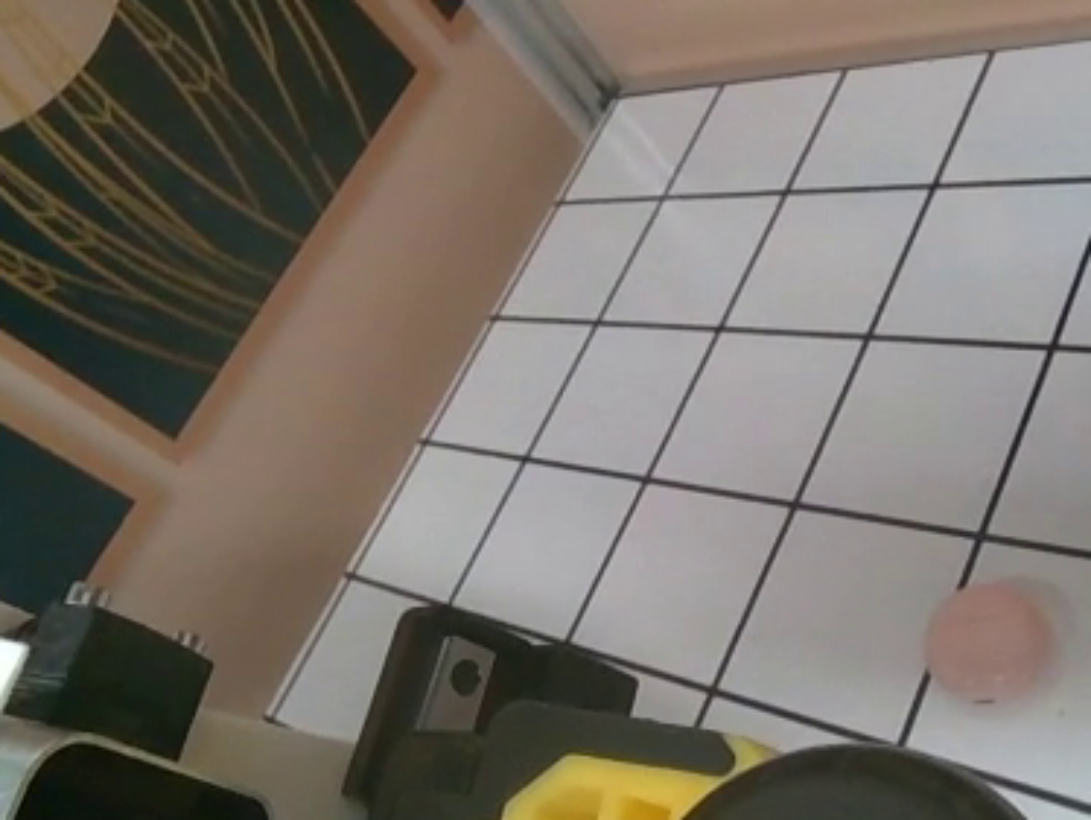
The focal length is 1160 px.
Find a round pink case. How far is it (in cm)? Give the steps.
Position in the image: (996, 637)
Edge pixels: (926, 641), (1054, 641)
Apparent size = 1054 - 926 = 128 px
True size ≈ 5.0 cm
Depth = focal length × true size / apparent size = 1160 × 5.0 / 128 = 45.3 cm
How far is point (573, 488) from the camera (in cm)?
66.2
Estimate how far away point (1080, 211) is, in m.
0.563
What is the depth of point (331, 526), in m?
0.775
